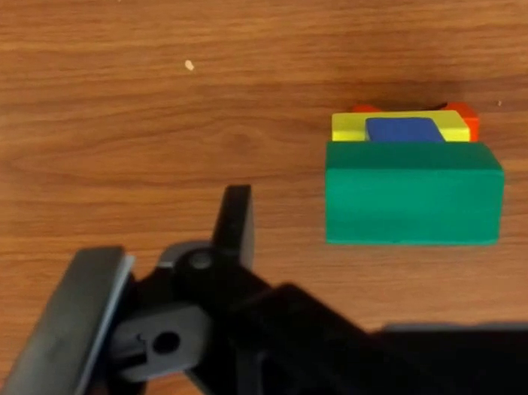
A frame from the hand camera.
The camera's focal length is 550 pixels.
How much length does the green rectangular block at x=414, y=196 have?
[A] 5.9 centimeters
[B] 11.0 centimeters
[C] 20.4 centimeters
[A]
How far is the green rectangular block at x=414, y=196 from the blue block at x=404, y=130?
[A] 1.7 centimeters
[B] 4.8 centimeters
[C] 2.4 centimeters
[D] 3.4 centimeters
[B]
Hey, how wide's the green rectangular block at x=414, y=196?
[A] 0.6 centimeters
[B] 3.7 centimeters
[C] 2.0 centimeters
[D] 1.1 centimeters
[B]
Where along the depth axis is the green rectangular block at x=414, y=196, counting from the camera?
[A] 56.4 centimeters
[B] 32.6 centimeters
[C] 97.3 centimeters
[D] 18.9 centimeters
[D]
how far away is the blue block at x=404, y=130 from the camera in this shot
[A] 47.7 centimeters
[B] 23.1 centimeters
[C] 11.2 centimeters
[B]
